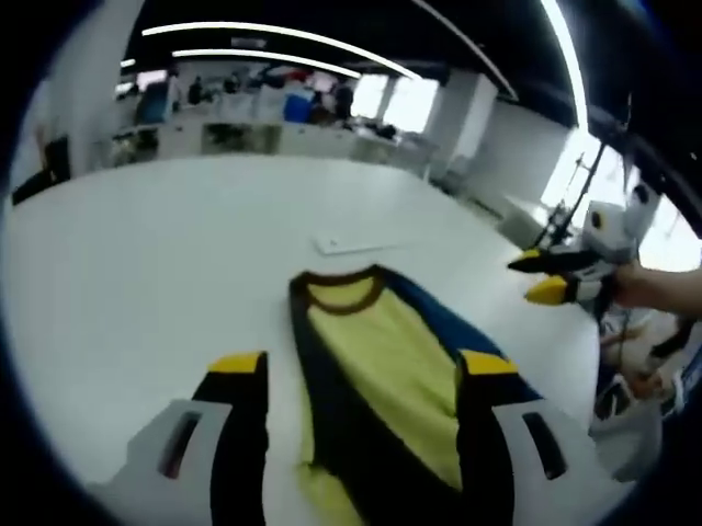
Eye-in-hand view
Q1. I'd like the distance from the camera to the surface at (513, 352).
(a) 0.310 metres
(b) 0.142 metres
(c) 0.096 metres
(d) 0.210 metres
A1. a

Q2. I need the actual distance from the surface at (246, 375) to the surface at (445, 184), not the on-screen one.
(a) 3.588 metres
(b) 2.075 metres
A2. a

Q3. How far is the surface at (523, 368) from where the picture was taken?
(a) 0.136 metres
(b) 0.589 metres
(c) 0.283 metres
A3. c

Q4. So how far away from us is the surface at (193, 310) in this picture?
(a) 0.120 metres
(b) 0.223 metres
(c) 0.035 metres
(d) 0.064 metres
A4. b

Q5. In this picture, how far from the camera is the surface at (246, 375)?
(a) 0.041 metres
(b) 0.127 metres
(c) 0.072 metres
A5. c

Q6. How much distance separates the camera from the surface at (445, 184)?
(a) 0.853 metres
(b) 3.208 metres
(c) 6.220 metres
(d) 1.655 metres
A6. b

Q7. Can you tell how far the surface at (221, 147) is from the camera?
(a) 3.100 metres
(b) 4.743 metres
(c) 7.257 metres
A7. a

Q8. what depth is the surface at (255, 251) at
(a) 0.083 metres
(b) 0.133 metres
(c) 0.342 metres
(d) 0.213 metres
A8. c

